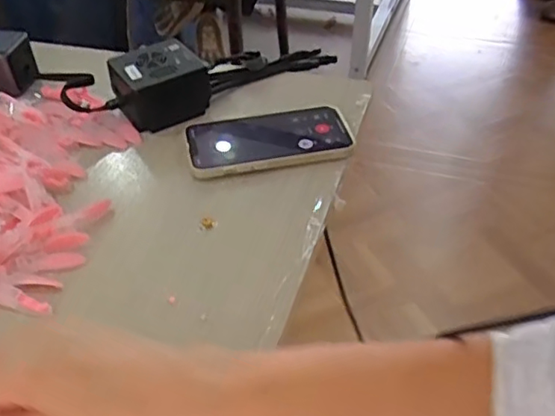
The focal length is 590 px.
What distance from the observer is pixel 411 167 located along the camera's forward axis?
1690 millimetres

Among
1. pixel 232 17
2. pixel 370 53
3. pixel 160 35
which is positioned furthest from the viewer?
pixel 370 53

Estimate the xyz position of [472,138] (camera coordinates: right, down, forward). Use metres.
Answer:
(0.569, -0.198, 1.823)

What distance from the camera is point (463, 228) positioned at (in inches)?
59.60

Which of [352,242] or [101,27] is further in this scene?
[101,27]

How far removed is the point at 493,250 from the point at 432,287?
20.3 centimetres

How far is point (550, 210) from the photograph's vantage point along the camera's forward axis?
156.1 centimetres

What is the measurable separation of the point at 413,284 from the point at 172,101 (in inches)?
38.06

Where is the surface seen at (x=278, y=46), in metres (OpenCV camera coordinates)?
(0.000, -0.546, 2.098)

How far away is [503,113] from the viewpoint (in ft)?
6.330

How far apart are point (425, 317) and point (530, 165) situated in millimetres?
644

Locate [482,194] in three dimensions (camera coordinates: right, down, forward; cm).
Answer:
(53.7, -3.0, 161.4)

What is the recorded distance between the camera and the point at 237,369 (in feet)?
0.966

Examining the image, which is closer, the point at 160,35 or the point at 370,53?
the point at 160,35

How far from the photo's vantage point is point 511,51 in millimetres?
2171

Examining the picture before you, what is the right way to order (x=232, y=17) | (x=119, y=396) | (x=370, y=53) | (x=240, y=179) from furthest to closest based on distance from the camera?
(x=370, y=53) > (x=232, y=17) > (x=240, y=179) > (x=119, y=396)

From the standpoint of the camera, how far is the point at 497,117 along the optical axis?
191.4cm

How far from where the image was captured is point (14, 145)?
0.534 metres

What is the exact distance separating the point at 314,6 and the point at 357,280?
4.314 feet

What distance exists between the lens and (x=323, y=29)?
228.6 centimetres

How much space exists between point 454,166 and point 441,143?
0.376 feet

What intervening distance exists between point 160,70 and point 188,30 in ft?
5.063

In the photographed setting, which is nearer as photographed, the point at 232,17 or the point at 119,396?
the point at 119,396
